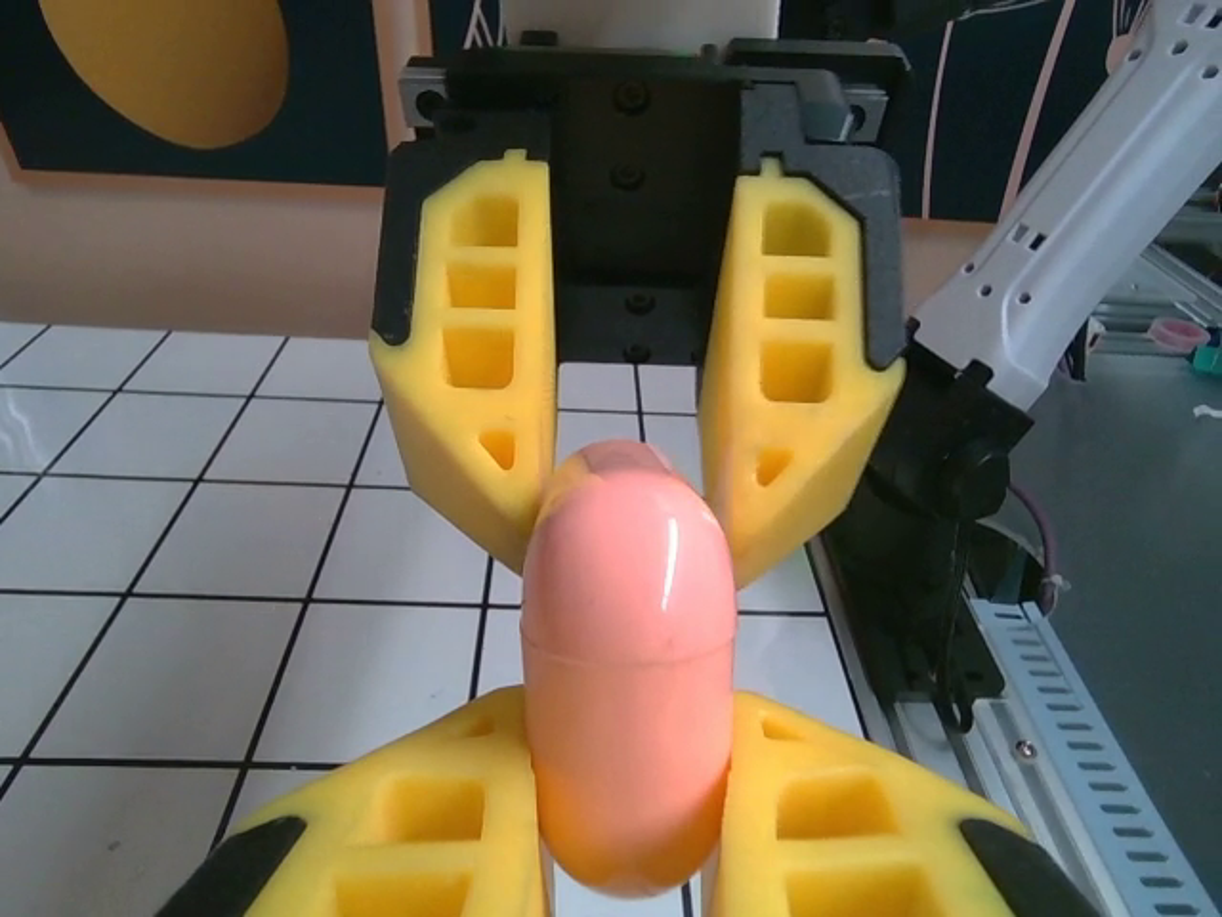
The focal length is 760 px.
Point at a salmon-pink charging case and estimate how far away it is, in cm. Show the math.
Position in the image: (631, 616)
Edge pixels: (526, 668), (732, 668)
Span in pixels = 732 − 526 = 206 px
Actual span ≈ 1.9 cm
Depth = focal length × actual span ÷ span in pixels = 760 × 1.9 ÷ 206 = 7.0 cm
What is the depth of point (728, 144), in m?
0.135
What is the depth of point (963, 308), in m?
0.368
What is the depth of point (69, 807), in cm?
32.7
